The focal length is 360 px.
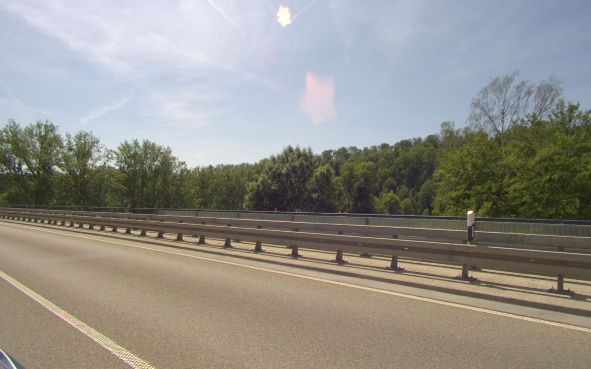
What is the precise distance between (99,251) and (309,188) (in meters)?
28.8

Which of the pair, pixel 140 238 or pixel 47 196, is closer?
pixel 140 238

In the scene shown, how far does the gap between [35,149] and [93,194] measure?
13616mm

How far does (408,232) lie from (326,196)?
26.9 meters

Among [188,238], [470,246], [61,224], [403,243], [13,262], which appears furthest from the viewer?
[61,224]

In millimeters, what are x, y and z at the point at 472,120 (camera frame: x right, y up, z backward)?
(18494, 6449, -37226)

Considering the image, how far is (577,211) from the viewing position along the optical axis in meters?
21.6

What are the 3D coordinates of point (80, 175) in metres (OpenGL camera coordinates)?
(-47.62, 1.87, -79.71)

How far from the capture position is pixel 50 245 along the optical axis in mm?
12042

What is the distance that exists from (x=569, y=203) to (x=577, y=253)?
57.9 feet

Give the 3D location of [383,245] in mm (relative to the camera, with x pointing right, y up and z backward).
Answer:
(1719, -1154, -6854)

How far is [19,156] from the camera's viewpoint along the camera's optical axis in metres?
63.5

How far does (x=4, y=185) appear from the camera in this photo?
2627 inches

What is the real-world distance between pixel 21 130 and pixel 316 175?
205 feet

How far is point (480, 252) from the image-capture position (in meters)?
5.69

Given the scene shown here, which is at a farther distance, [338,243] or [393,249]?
[338,243]

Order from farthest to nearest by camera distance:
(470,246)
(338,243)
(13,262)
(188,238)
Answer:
(188,238) → (13,262) → (338,243) → (470,246)

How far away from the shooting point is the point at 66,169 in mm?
70291

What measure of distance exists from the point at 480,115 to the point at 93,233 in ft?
118

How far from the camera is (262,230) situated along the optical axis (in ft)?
29.8

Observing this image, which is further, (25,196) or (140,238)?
(25,196)

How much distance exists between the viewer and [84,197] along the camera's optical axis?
237 feet

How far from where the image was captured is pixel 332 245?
24.8 ft
